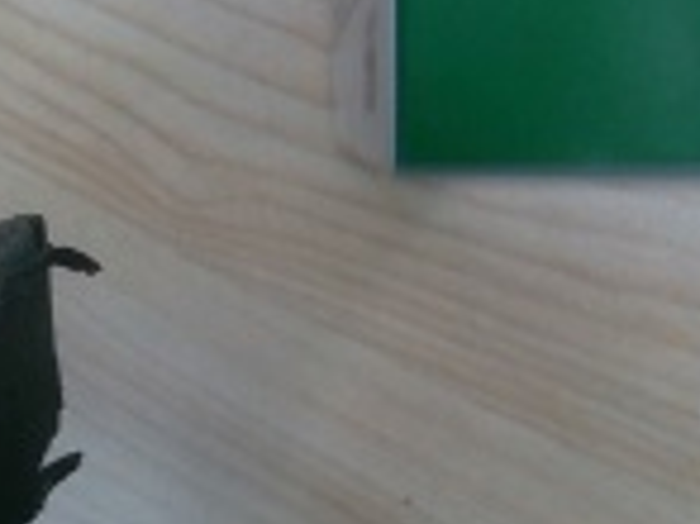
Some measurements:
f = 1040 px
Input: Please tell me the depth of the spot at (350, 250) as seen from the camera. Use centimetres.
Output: 20.9 cm.
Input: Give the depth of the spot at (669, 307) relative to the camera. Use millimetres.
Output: 210 mm.
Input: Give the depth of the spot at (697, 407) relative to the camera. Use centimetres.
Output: 21.3 cm.
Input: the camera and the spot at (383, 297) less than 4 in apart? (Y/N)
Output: N.
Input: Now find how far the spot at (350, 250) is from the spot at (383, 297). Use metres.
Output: 0.012 m.
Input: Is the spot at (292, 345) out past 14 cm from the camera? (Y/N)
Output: Y.
